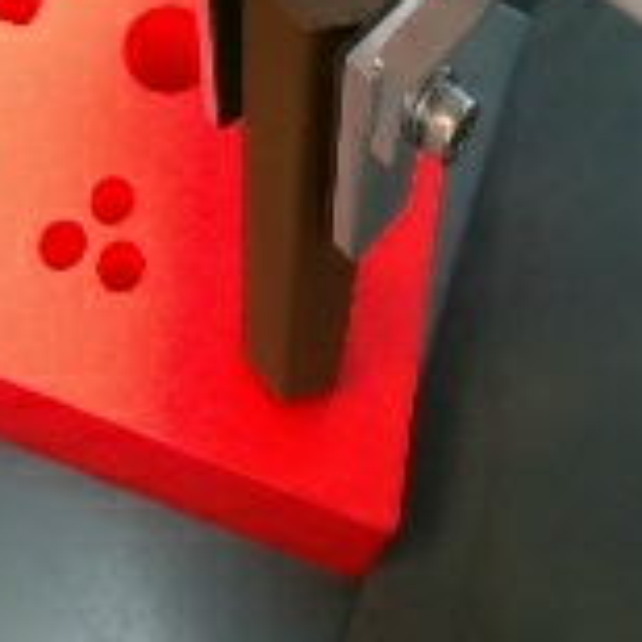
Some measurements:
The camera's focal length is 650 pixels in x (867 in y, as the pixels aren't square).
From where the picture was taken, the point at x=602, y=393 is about 8.1 inches away.
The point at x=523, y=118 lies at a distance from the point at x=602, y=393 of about 5.3 inches.
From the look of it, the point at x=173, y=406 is 7.5 inches from the camera.
